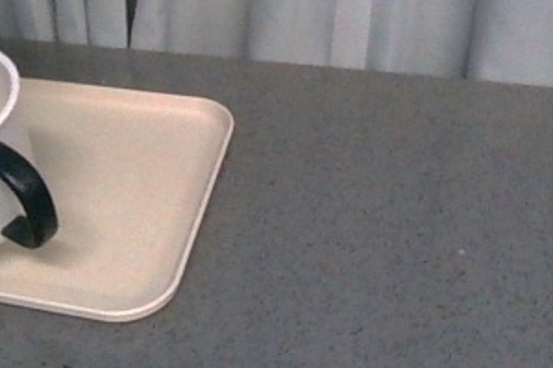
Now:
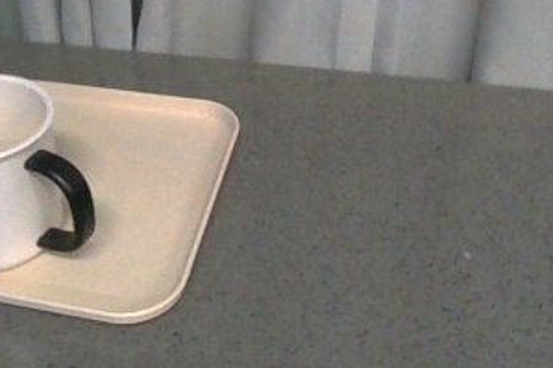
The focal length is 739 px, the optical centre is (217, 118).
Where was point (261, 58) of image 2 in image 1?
[256, 55]
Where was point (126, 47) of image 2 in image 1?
[121, 45]
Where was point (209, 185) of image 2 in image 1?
[204, 183]
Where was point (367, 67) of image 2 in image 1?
[362, 64]
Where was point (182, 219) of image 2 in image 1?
[176, 216]
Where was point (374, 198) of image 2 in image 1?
[369, 195]
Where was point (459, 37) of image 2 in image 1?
[454, 34]
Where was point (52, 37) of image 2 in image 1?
[47, 36]
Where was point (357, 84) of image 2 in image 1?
[352, 80]
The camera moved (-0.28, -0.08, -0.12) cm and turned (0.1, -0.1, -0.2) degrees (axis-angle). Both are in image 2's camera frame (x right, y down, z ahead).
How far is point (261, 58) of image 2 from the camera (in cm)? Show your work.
Match in image 1: (256, 55)
Lens distortion: small
Corrected for the turn = (256, 55) rotated by (-0.1, 0.1, 0.2) degrees = (258, 56)
Shift in x = 258 - 261 = -3 px, too small to triangulate
Depth by eye: about 67.0 cm
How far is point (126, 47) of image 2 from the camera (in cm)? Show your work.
Match in image 1: (121, 45)
Lens distortion: small
Corrected for the turn = (121, 45) rotated by (-0.1, 0.1, 0.2) degrees = (123, 46)
Shift in x = 123 - 126 = -3 px, too small to triangulate
Depth by eye: about 69.6 cm
